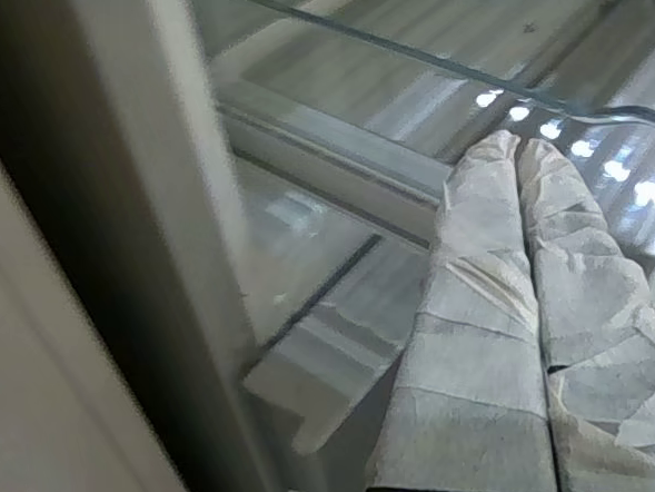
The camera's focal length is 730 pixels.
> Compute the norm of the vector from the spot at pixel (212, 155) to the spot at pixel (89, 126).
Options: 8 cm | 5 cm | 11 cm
5 cm
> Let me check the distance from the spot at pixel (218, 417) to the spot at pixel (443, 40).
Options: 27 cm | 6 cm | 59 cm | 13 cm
27 cm
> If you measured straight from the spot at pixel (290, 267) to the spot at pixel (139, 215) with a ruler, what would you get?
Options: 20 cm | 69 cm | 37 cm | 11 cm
11 cm
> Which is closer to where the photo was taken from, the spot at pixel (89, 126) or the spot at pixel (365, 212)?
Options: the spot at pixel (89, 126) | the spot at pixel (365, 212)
the spot at pixel (89, 126)
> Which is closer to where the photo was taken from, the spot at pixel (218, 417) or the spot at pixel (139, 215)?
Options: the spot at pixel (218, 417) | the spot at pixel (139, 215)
the spot at pixel (139, 215)
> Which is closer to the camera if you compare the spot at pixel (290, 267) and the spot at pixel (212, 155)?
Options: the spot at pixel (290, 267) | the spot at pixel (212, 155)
the spot at pixel (212, 155)
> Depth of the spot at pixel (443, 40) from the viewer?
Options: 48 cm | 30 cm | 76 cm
48 cm
